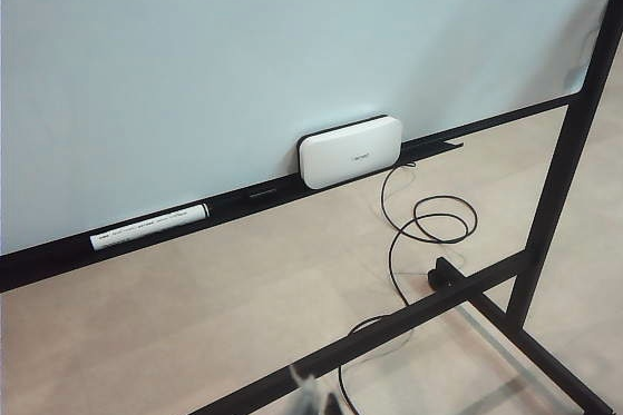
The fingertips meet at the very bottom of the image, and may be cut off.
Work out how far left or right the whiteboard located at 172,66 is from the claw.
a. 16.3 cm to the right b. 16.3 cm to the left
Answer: b
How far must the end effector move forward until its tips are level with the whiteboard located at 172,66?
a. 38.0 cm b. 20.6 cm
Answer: a
